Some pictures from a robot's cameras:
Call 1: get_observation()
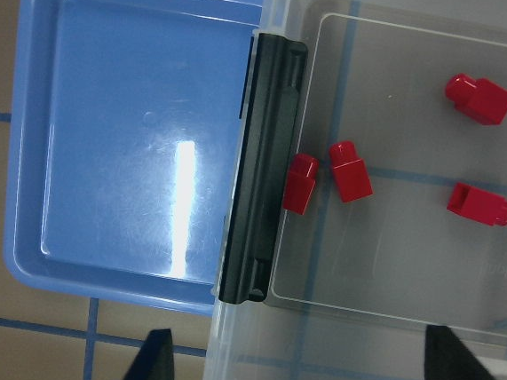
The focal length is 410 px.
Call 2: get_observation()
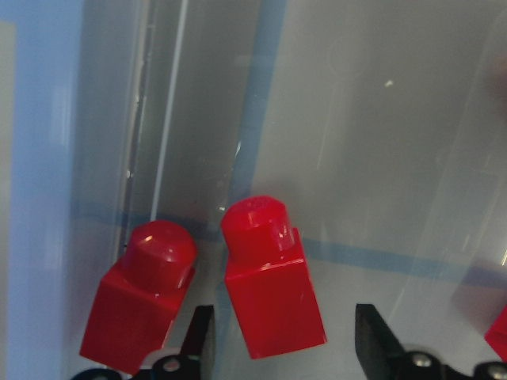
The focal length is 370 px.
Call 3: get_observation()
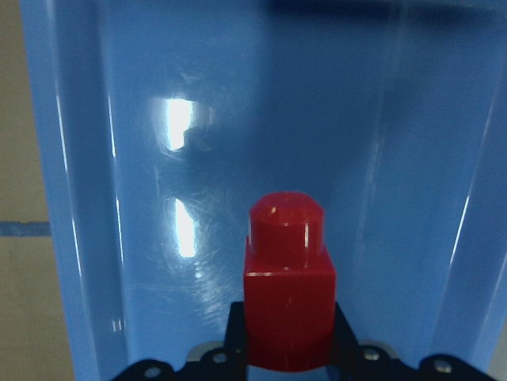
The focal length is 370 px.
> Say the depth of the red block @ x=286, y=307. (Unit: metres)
0.132
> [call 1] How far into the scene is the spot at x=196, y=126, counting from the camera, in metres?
0.444
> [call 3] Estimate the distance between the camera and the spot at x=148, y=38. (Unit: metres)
0.167
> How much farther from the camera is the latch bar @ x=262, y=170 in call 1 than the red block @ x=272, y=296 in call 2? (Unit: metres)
0.134
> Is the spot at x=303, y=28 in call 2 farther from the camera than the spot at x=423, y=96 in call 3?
no
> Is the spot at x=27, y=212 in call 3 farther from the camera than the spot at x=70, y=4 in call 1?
no
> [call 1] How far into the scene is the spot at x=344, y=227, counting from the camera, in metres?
0.454
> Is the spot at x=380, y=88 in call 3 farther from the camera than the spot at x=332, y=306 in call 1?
no
